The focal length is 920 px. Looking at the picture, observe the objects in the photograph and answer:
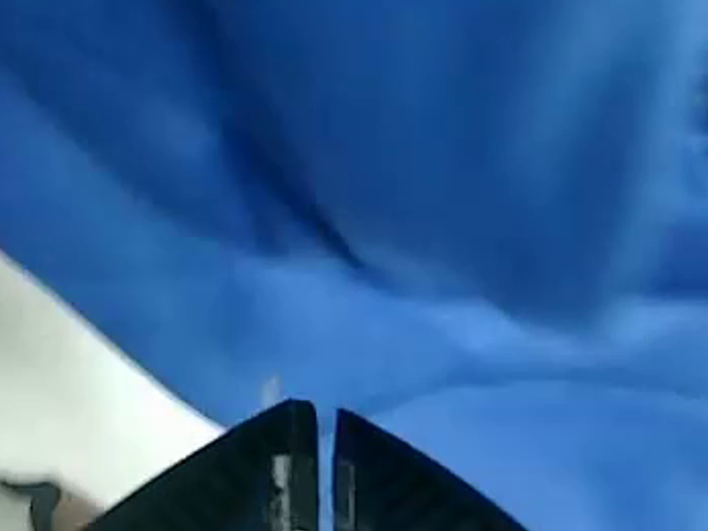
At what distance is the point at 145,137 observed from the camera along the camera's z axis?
14.5cm

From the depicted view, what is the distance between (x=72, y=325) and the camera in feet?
0.557

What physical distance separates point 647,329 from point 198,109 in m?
0.080

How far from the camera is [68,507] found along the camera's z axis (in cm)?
19.8

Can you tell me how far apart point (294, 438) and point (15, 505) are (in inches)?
4.00

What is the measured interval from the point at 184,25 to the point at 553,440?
96 mm

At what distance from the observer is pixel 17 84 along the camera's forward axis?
143mm

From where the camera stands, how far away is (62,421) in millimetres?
183

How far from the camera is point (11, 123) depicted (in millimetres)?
147

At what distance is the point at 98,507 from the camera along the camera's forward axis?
0.643 feet

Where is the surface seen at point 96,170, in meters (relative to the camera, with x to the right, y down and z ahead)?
(-0.042, -0.015, 0.150)

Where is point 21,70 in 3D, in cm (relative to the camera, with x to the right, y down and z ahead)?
(-5.0, -2.9, 14.2)

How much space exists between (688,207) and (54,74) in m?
0.097

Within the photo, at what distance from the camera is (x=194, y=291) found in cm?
16.0

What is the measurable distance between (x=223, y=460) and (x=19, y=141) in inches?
2.57

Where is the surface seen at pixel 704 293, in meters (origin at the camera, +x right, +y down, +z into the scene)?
(0.055, 0.004, 0.144)

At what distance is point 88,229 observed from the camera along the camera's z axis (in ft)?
0.509
